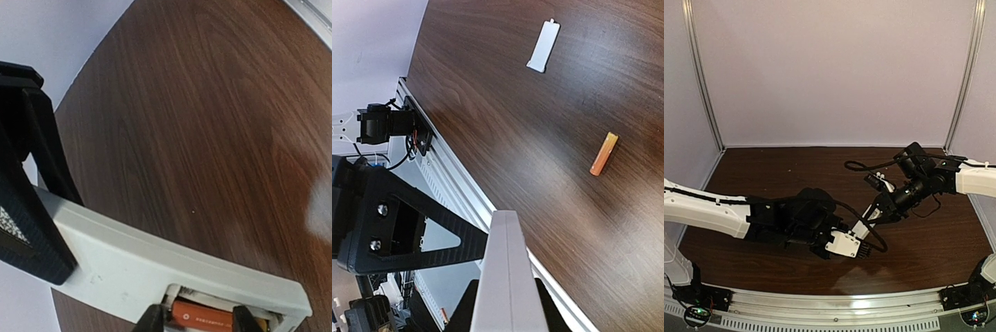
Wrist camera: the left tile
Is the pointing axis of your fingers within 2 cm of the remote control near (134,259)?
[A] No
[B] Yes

A

